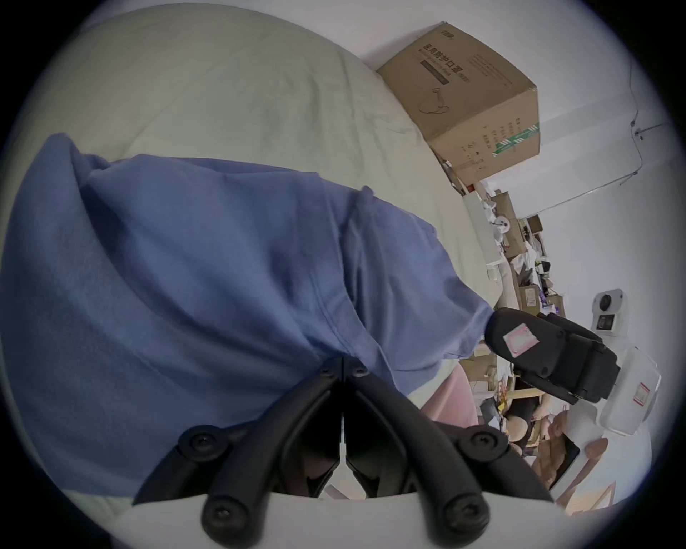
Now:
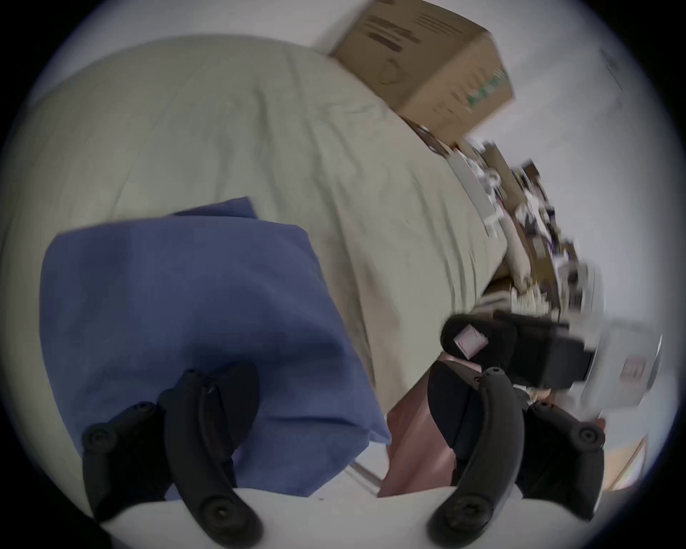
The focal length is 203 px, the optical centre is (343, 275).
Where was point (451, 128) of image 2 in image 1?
[472, 170]
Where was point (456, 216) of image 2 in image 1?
[466, 255]
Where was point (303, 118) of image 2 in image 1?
[350, 120]
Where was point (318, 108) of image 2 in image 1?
[364, 116]
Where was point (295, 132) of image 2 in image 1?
[342, 131]
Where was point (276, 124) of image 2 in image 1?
[325, 118]
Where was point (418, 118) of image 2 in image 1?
[445, 153]
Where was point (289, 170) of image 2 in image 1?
[333, 167]
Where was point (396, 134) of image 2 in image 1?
[426, 163]
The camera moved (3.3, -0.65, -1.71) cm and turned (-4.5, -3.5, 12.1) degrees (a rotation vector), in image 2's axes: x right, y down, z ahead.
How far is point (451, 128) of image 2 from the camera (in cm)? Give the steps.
In image 1: (472, 170)
Lens distortion: too large to triangulate
Estimated depth ~ 70.3 cm
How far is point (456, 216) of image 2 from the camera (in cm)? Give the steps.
In image 1: (466, 255)
Lens distortion: too large to triangulate
Estimated depth ~ 41.1 cm
